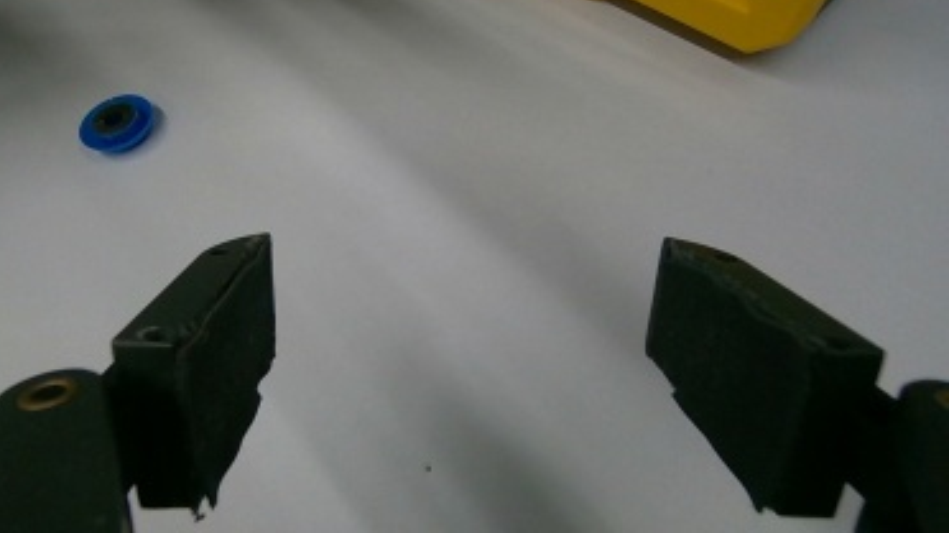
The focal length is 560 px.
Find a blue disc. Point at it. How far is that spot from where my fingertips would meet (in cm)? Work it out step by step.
Where the fingertips would meet: pixel (451, 259), depth ≈ 11.2 cm
Blue disc: pixel (116, 123), depth ≈ 21.9 cm
Forward = object depth − fingertip depth = 21.9 − 11.2 = 10.7 cm
Right of the fingertips ≈ -12.5 cm
Down from the fingertips ≈ -4.7 cm
Total distance = √(forward² + right² + down²) = √(10.7² + (-12.5)² + (-4.7)²) = 17.1 cm
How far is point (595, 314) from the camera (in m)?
0.164
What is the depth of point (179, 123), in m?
0.226
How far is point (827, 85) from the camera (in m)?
0.202
